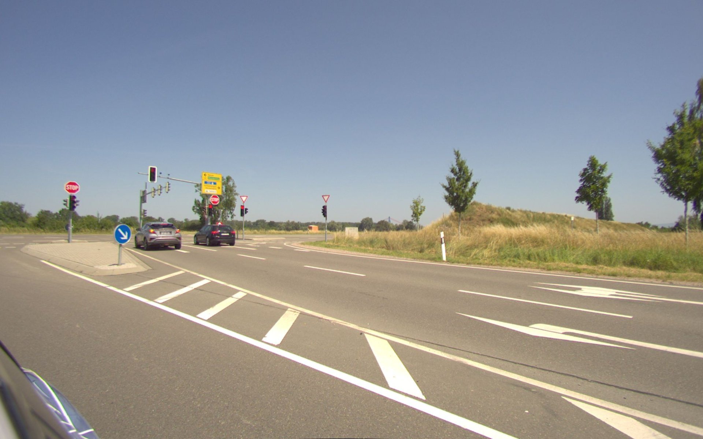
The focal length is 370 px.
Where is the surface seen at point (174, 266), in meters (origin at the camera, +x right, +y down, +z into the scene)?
(-5.97, 1.64, 12.73)

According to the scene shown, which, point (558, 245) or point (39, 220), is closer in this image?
point (558, 245)

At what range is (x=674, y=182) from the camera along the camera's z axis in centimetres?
1399

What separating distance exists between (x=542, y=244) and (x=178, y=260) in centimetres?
1552

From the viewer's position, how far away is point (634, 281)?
8645 millimetres

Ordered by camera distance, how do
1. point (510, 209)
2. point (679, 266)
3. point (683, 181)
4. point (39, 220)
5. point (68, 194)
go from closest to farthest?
point (679, 266) → point (683, 181) → point (68, 194) → point (39, 220) → point (510, 209)

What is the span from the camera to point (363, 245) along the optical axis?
2408 centimetres

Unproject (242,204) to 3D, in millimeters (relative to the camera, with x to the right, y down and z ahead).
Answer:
(-10573, -1386, 37307)

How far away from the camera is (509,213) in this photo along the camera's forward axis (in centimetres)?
5545

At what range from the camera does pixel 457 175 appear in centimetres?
2186

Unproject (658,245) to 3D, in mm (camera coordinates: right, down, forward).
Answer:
(10381, 884, 12126)

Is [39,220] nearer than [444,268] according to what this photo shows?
No

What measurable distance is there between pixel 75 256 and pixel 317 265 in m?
10.1

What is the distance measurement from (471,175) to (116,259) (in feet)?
59.0

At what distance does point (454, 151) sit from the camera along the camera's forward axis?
22.0 m

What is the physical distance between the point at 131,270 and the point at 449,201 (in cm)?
1645

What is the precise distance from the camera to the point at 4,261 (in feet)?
49.8

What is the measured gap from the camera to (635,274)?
9.74 m

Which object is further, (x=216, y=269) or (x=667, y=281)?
(x=216, y=269)

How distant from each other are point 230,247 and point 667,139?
22919 millimetres

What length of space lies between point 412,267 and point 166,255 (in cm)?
1211

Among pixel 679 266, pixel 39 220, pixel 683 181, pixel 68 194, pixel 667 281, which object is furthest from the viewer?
pixel 39 220

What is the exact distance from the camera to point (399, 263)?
13278 millimetres
